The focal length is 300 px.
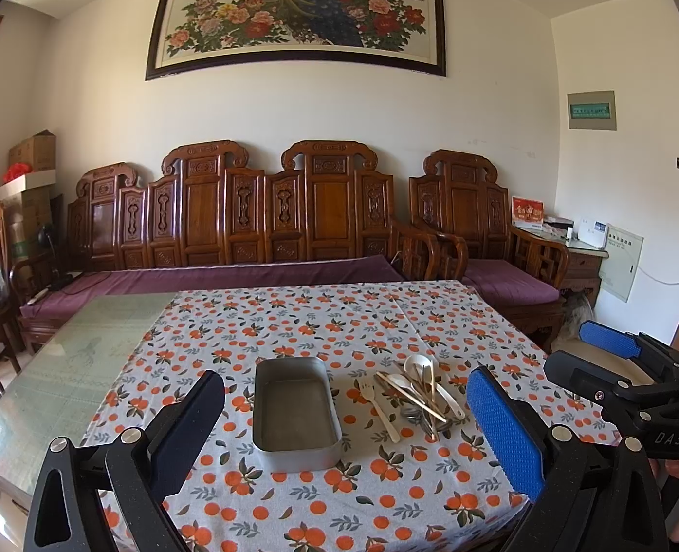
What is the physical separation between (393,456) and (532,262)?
5.073 ft

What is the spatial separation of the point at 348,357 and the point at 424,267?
2.310 ft

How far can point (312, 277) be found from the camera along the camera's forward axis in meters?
1.360

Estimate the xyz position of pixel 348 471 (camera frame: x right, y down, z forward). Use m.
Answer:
(0.011, 0.273, 0.355)

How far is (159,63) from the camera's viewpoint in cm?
121.0

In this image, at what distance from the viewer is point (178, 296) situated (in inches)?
34.52

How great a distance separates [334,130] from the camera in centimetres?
154.6

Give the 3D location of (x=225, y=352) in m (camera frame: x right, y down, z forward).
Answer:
(-0.255, 0.169, 0.617)

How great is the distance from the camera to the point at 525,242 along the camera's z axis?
1.548 metres

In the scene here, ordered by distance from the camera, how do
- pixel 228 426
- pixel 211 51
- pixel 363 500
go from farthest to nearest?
1. pixel 211 51
2. pixel 228 426
3. pixel 363 500

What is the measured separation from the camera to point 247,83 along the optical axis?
54.39 inches

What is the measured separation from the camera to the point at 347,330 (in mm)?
730

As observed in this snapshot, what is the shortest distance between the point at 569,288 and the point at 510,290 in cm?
62.9

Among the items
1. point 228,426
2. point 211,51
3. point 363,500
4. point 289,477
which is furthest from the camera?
point 211,51

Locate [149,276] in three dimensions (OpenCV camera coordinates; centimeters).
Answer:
(-99.1, -0.6, 134.0)

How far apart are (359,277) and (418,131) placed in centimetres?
97.3

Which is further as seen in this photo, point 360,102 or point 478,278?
point 360,102

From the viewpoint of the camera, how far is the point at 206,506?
276 millimetres

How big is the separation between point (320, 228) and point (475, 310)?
98.4cm

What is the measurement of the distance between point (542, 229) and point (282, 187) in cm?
171.2

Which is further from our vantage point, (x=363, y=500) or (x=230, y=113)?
(x=230, y=113)

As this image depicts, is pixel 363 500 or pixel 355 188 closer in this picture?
pixel 363 500

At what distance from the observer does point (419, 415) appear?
17.98 inches
